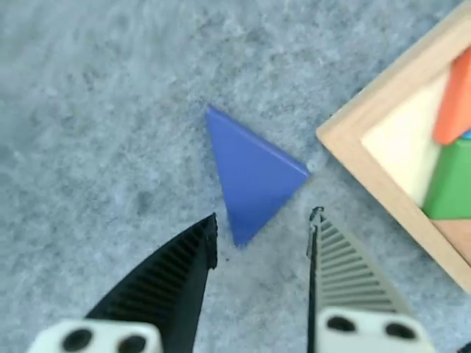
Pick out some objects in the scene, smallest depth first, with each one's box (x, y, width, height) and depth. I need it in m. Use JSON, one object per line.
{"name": "orange puzzle block", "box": [433, 47, 38, 98], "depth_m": 0.114}
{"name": "blue triangle block", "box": [206, 106, 103, 140], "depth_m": 0.123}
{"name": "wooden puzzle tray", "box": [316, 1, 155, 292], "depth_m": 0.124}
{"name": "green puzzle block", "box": [422, 138, 49, 81], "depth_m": 0.129}
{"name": "orange puzzle block", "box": [433, 219, 38, 45], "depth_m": 0.139}

